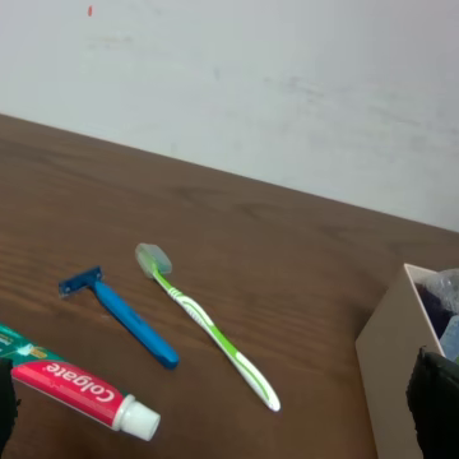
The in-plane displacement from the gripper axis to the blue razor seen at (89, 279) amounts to 10 cm left and 12 cm down.
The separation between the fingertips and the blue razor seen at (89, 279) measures 27 cm.
